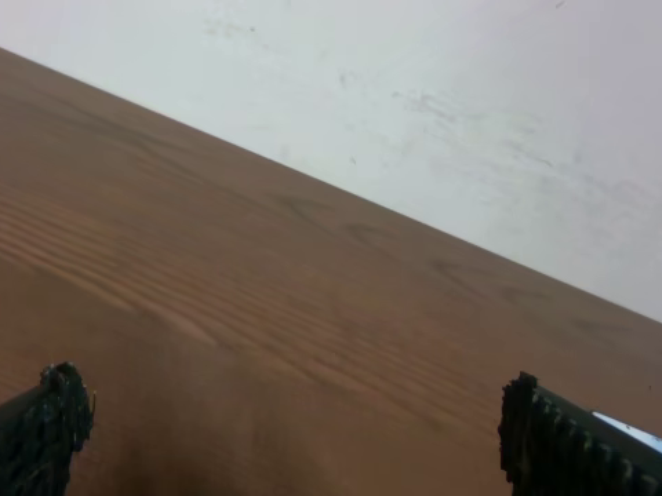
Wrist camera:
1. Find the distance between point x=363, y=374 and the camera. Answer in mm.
Its depth is about 345mm.
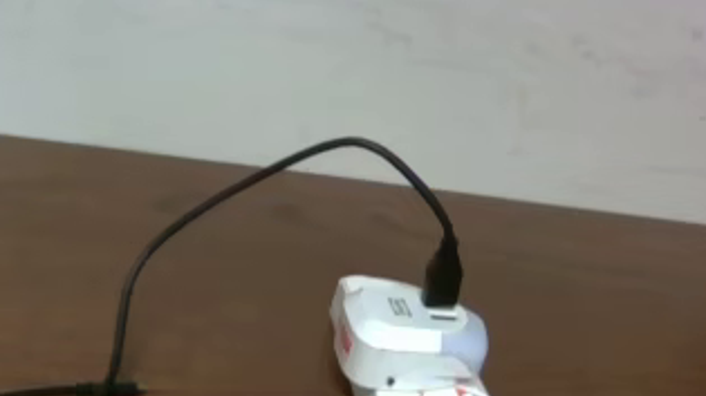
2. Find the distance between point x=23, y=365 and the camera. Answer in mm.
Its depth is about 330mm.
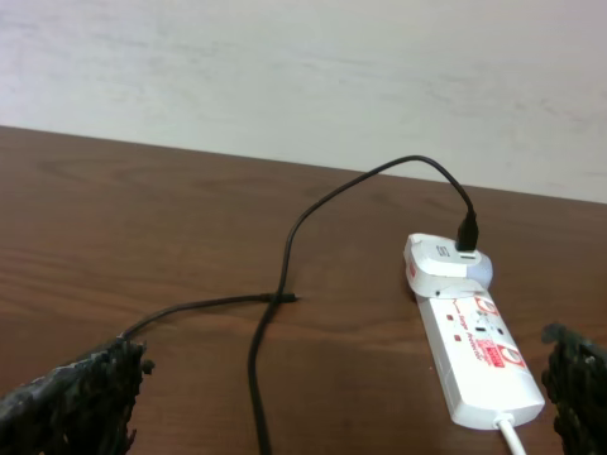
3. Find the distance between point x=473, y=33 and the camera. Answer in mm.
Its depth is about 492mm.
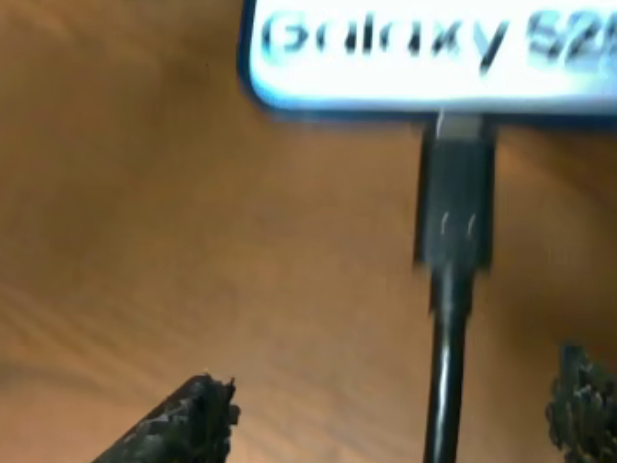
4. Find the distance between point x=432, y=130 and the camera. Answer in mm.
Its depth is about 92mm.
